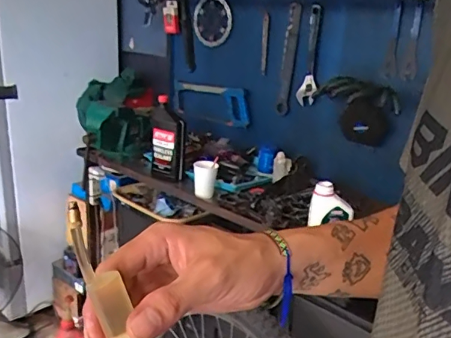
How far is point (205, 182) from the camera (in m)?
1.336
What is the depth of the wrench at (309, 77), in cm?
147.7
